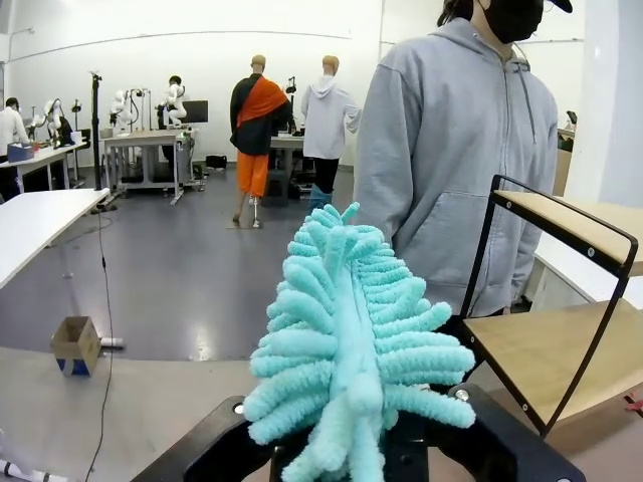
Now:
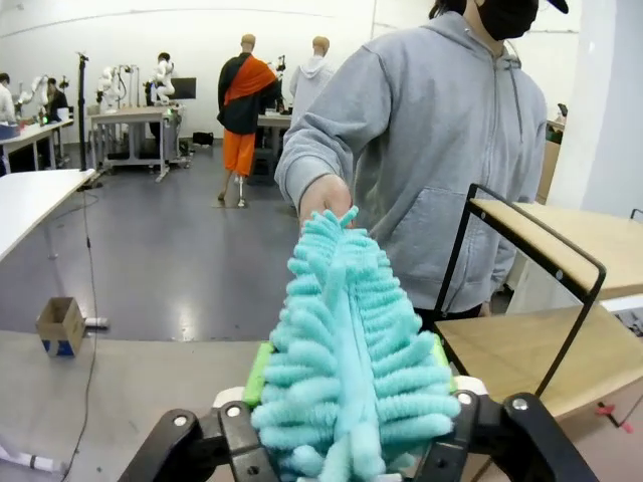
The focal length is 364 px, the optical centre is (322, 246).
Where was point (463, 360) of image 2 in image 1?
[495, 356]
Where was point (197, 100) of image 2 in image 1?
[209, 124]
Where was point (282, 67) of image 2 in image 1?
[293, 89]
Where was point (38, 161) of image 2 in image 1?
[52, 183]
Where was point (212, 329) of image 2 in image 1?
[229, 349]
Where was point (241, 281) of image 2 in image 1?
[258, 301]
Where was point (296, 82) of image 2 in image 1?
[308, 102]
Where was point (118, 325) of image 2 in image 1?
[133, 345]
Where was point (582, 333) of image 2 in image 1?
[609, 327]
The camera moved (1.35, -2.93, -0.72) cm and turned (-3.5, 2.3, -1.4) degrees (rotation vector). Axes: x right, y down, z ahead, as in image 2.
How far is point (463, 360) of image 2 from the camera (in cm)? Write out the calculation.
Match in image 1: (495, 356)
Lens distortion: too large to triangulate
Depth ≈ 40.8 cm
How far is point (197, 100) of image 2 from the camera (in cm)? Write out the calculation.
Match in image 1: (209, 124)
Lens distortion: too large to triangulate
Depth ≈ 540.7 cm
